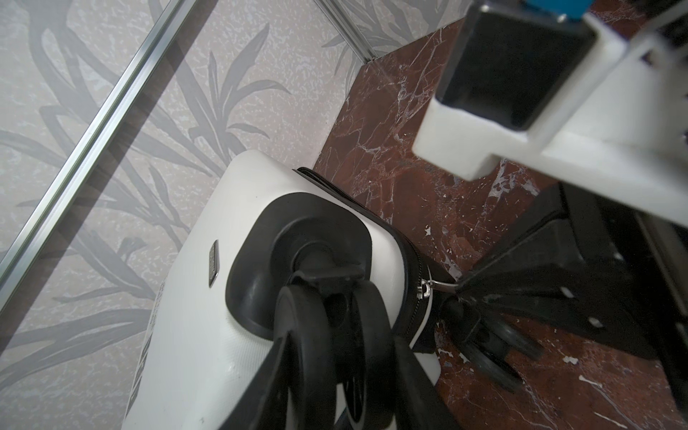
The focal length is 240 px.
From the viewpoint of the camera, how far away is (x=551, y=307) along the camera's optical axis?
0.126 m

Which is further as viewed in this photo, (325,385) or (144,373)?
(144,373)

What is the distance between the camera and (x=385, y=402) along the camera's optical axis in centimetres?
6.8

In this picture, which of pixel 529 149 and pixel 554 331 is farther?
pixel 554 331

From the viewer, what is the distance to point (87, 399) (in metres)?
0.480

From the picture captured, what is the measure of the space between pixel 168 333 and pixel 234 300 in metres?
0.147

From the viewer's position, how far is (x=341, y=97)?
0.720 meters

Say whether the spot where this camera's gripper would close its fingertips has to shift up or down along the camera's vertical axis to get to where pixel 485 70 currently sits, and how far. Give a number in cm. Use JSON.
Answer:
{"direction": "up", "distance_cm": 8.8}

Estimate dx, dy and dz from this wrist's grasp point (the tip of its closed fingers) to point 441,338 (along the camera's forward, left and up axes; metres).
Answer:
(0.171, -0.109, -0.077)

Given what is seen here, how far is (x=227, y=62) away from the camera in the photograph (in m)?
0.545

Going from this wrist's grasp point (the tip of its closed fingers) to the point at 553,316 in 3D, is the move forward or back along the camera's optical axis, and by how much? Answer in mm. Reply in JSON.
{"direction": "forward", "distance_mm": 30}

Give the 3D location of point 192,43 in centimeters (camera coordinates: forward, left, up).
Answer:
(50.3, 31.4, 33.3)

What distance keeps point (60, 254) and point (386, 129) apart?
2.106 ft

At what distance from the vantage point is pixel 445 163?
8.8cm

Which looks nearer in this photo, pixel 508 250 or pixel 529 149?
pixel 529 149

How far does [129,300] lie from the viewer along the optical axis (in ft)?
1.637

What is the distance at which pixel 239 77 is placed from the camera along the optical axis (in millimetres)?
564

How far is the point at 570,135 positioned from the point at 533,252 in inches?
2.18

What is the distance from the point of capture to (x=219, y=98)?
1.791ft

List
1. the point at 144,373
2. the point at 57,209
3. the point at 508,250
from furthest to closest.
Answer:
1. the point at 57,209
2. the point at 144,373
3. the point at 508,250

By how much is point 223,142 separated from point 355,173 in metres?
0.320

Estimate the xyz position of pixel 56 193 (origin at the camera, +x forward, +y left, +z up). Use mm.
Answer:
(392, 467, 32)

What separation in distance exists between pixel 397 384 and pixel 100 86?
2.090ft

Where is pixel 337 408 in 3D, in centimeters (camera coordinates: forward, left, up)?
(6.2, 0.1, -4.7)

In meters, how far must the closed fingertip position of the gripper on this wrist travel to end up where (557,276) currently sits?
0.091

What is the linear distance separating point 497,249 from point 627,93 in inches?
3.41

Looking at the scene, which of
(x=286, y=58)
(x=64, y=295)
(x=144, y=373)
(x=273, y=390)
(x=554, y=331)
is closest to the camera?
(x=273, y=390)
